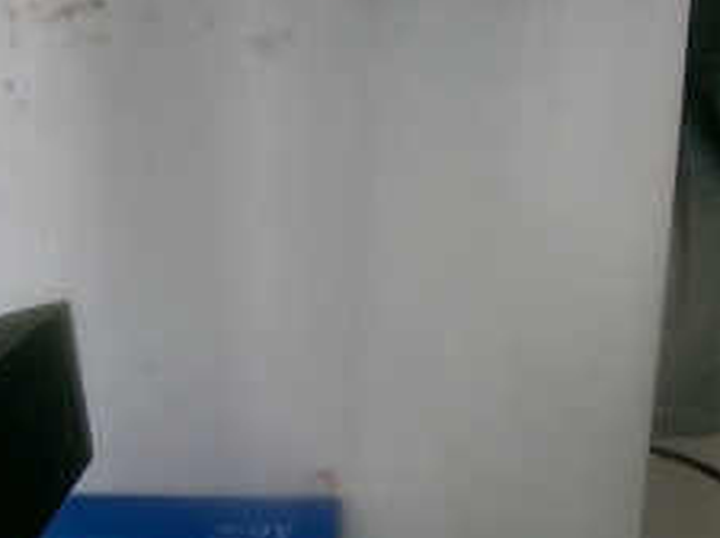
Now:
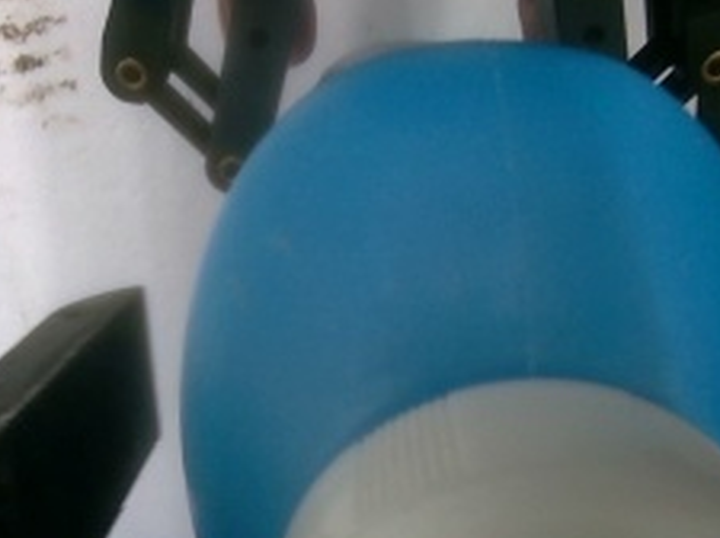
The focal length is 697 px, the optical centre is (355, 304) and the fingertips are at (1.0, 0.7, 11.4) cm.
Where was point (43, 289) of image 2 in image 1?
[62, 205]
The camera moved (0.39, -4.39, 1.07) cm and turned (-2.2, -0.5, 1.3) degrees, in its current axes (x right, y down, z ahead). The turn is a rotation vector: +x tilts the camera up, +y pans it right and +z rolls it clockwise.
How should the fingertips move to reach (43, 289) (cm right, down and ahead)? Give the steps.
In image 1: (62, 205)
Lens distortion: small
Without the rotation = (62, 205) rotated by (2.2, 0.5, -1.3) degrees = (65, 185)
Shift in y = 185 − 289 = -104 px
Pixels from centre = 185 − 304 = -119 px
Depth = (focal length × move down − pixels from centre × move ahead) / shift = (697 × (-4.39) − (-119) × 1.07) / (-104) = (-3059.83 − (-127.33)) / (-104) = -2932.5 / (-104) = 28.2 cm
Right of the camera = (x − centre x) × depth / focal length = (43 − 355) × 28.2 / 697 = -12.6 cm
Down from the camera = (y − centre y) × depth / focal length = (289 − 304) × 28.2 / 697 = -0.6 cm
From the fingertips = (right, down, depth) − fingertips = (-12.6, -0.6, 28.2) − (1.0, 0.7, 11.4) = (-13.6, -1.3, 16.8) cm
Would the fingertips close on that exact spot? no
